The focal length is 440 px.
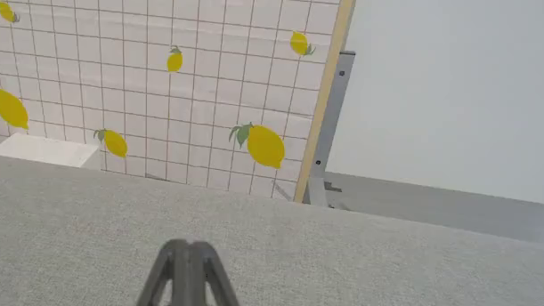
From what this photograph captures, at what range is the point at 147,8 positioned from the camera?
0.84 m

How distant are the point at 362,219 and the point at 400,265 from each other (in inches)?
2.78

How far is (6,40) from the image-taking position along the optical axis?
0.86 m

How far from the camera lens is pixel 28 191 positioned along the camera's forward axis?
37.0cm

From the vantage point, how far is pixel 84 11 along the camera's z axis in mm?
841

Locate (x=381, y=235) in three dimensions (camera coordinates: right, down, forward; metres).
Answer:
(0.096, 0.075, 0.414)

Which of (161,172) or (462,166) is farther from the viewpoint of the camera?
(462,166)

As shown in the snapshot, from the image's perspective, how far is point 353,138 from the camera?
3.620 ft

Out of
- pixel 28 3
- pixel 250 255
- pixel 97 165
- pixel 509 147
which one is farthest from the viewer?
pixel 509 147

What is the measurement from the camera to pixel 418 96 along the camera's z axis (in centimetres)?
105.7

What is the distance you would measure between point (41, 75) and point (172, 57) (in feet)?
0.98

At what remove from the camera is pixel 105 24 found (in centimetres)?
85.0

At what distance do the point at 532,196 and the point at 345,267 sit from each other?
37.70 inches

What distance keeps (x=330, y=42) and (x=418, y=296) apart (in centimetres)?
59.7

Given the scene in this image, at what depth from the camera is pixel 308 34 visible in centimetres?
85.0

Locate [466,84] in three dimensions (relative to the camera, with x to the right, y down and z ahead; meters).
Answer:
(0.397, -0.138, 1.043)

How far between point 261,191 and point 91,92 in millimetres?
428

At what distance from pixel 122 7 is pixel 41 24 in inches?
7.17

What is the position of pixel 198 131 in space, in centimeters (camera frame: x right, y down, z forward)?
(-15.6, -4.7, 93.5)

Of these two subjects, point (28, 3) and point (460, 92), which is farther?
point (460, 92)

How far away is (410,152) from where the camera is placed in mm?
1112

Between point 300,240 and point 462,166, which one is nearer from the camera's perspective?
point 300,240

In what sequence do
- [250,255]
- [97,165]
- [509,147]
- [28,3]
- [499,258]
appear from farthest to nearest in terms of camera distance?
[509,147], [97,165], [28,3], [499,258], [250,255]
